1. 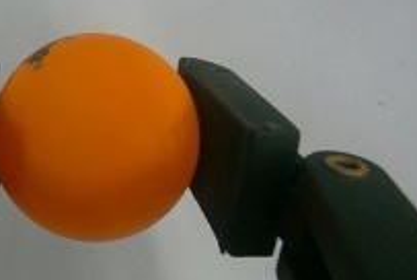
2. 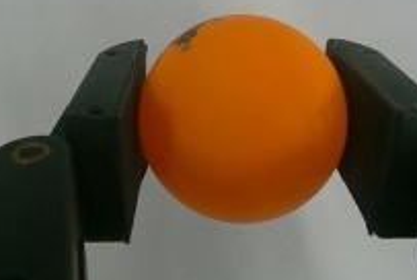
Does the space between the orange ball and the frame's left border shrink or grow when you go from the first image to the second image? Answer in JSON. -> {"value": "grow"}
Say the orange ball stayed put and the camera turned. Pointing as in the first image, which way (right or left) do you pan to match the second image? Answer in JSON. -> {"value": "left"}
